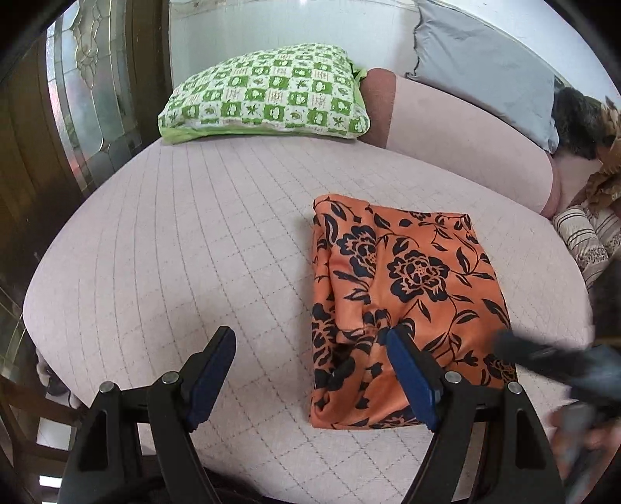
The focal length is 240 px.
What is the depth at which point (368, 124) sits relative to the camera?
1.651 feet

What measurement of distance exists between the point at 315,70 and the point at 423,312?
1.840 ft

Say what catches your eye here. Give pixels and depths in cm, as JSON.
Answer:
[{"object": "orange floral garment", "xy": [403, 294], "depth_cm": 20.7}, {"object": "bed", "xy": [186, 240], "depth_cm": 28.7}]

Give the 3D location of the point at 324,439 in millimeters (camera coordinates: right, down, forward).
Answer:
(13, 148, 163)

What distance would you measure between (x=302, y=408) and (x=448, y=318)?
153 mm

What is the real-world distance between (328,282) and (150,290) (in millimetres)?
205

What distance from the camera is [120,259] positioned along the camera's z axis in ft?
0.840

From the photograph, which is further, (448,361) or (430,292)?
(430,292)

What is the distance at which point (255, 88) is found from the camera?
41.7 cm

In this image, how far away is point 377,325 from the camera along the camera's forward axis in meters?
0.179

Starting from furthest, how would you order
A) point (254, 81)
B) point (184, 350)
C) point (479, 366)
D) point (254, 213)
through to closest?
point (254, 81) → point (254, 213) → point (184, 350) → point (479, 366)

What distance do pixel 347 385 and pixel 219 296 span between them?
16.1 cm

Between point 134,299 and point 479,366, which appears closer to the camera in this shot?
point 479,366

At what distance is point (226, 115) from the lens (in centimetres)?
43.4

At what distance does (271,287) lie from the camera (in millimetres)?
255

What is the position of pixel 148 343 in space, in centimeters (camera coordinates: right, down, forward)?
(-16.5, 8.0, 19.5)

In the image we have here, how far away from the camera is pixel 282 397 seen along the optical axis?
185 mm

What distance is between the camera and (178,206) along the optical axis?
1.089ft
